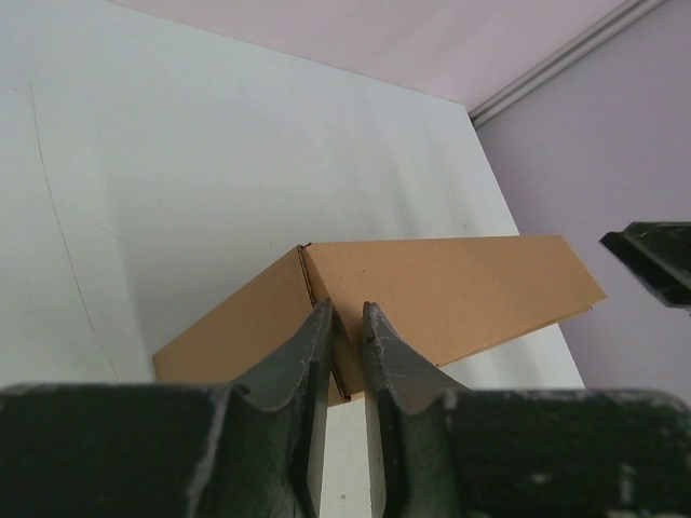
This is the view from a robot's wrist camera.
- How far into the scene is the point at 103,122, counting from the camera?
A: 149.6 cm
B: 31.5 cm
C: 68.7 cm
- B: 31.5 cm
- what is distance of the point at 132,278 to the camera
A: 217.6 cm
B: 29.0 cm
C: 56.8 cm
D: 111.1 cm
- B: 29.0 cm
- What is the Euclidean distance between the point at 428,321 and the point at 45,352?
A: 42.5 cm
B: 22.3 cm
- B: 22.3 cm
